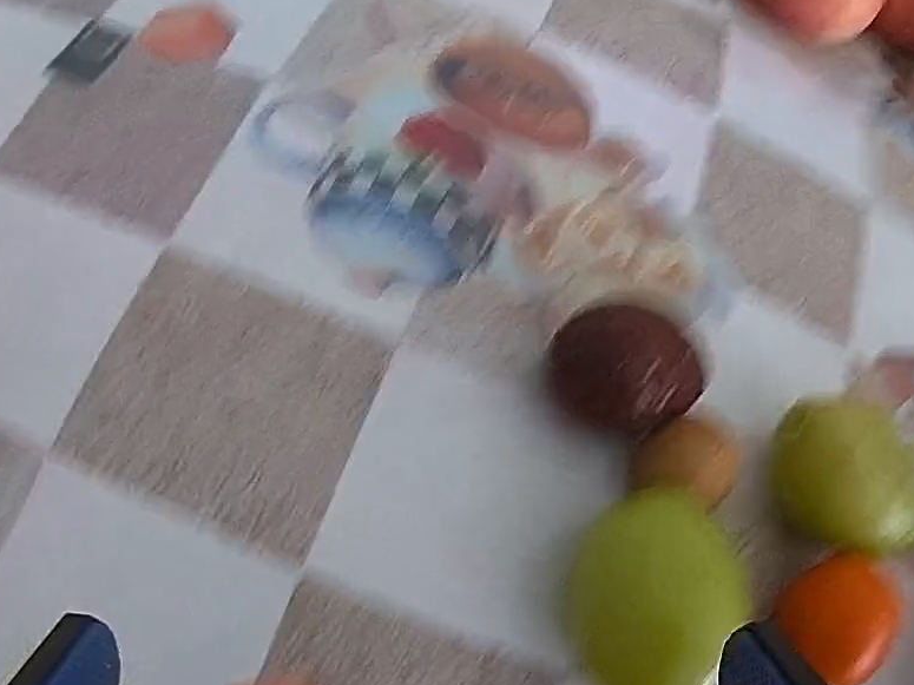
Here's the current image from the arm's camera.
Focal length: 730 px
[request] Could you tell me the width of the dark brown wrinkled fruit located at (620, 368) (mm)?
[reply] 35 millimetres
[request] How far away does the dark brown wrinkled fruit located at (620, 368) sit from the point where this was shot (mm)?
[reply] 160 millimetres
